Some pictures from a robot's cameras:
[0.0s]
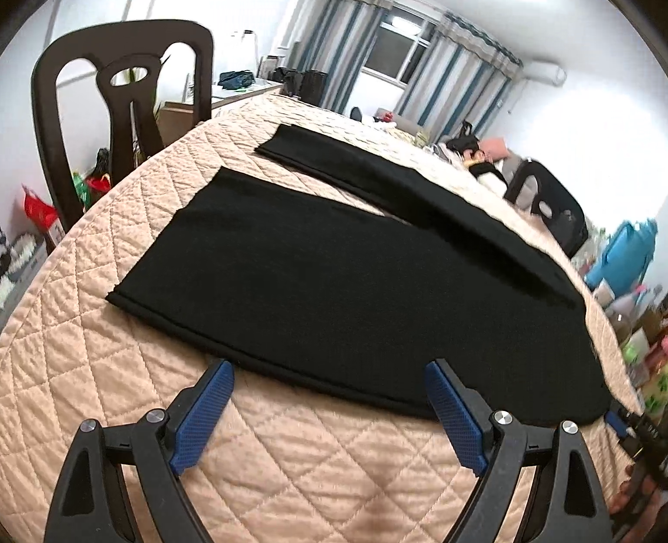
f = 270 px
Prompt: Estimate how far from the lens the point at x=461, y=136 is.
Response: 296.7 cm.

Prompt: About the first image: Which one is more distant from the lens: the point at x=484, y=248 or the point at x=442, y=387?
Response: The point at x=484, y=248.

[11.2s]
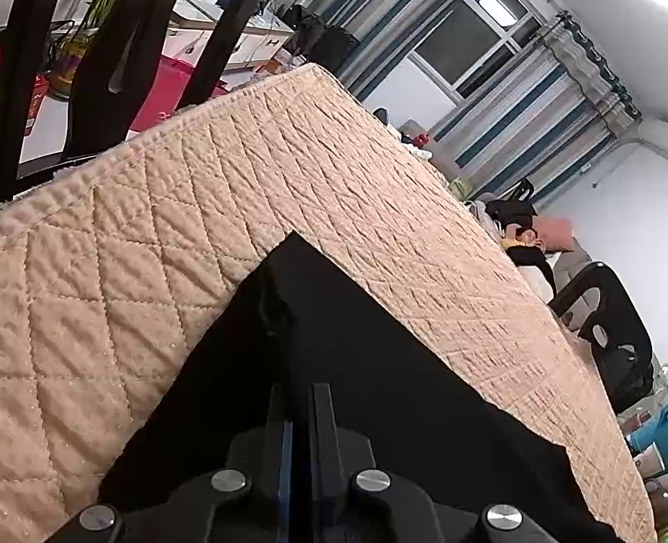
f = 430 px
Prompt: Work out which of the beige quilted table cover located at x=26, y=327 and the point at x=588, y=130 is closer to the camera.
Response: The beige quilted table cover located at x=26, y=327.

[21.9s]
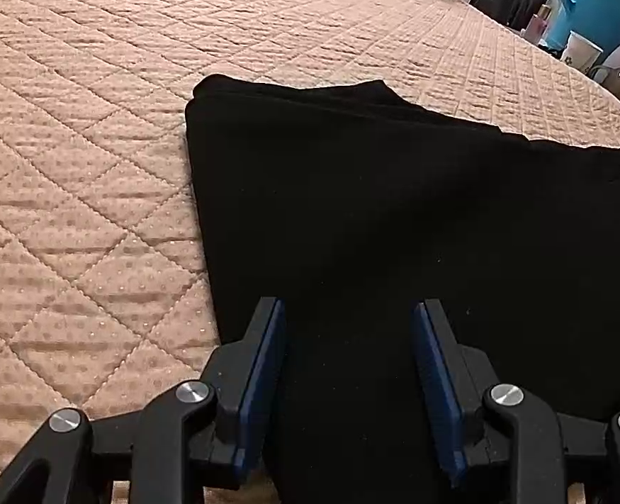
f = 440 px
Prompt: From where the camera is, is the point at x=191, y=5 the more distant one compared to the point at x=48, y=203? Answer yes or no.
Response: Yes.

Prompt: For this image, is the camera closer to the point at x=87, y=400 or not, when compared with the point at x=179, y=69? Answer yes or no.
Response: Yes.

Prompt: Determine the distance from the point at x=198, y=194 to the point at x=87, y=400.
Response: 8.7 cm.

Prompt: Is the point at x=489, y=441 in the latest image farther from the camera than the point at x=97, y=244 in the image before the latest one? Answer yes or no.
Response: No.

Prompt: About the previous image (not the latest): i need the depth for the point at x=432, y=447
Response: 20.0 cm.

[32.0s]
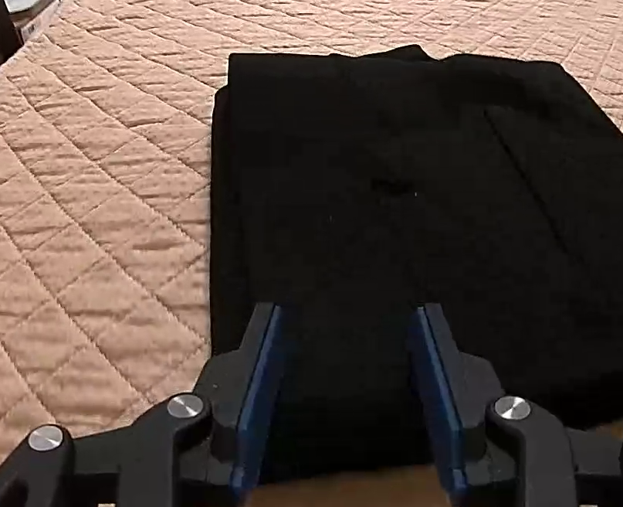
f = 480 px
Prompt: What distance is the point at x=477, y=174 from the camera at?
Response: 17.6 cm.

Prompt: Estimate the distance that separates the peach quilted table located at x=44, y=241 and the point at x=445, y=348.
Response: 17.4 cm.

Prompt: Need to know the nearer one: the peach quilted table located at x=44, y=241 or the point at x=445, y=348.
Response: The point at x=445, y=348.

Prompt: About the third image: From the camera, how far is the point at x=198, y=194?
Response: 15.9 cm.

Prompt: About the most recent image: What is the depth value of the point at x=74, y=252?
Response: 18.5 cm.

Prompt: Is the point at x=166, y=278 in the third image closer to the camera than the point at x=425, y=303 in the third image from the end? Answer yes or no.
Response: Yes.

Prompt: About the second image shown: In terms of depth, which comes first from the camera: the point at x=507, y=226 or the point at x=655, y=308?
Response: The point at x=655, y=308.

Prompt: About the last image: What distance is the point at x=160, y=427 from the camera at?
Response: 7.7 cm.

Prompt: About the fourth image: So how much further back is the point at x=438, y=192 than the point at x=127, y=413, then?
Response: 2.8 cm.

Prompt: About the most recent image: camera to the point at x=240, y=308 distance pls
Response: 14.8 cm.

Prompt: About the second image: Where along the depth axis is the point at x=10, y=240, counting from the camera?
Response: 11.0 cm.

